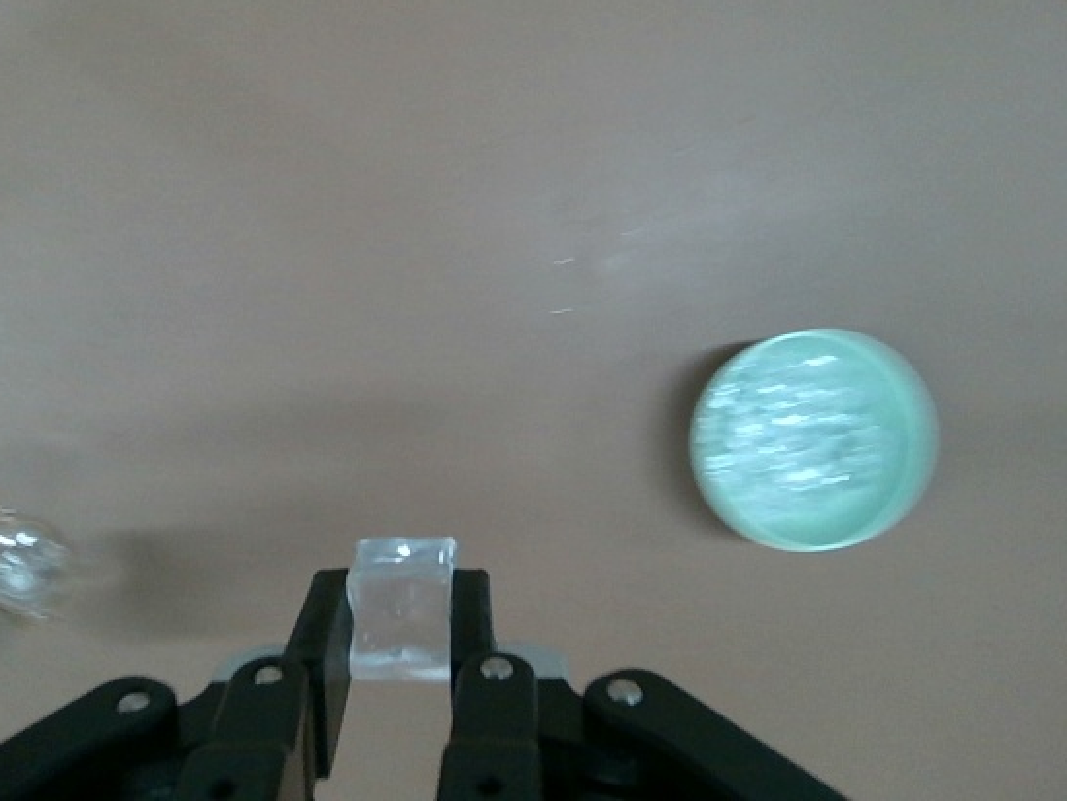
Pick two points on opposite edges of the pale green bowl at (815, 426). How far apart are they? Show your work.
Real span ≈ 13.7 cm
Opposite edges: (813, 329), (813, 551)
Span in the image = 551 - 329 = 222 px
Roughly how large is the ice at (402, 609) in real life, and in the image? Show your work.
Real span ≈ 2.6 cm
Opposite edges: (402, 539), (402, 679)
Span in the image = 679 - 539 = 140 px
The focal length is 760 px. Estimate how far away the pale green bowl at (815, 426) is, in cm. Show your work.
Distance = focal length * real span / span in the image = 760 * 13.7 / 222 = 46.9 cm
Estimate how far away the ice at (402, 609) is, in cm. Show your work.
Distance = focal length * real span / span in the image = 760 * 2.6 / 140 = 14.1 cm
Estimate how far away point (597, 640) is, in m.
0.518
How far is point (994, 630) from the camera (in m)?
0.502
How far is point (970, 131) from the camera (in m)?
0.492
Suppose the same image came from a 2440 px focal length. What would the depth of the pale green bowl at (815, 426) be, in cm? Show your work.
Distance = focal length * real span / span in the image = 2440 * 13.7 / 222 = 150.6 cm
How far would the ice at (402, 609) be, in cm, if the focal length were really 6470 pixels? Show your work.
Distance = focal length * real span / span in the image = 6470 * 2.6 / 140 = 120.2 cm
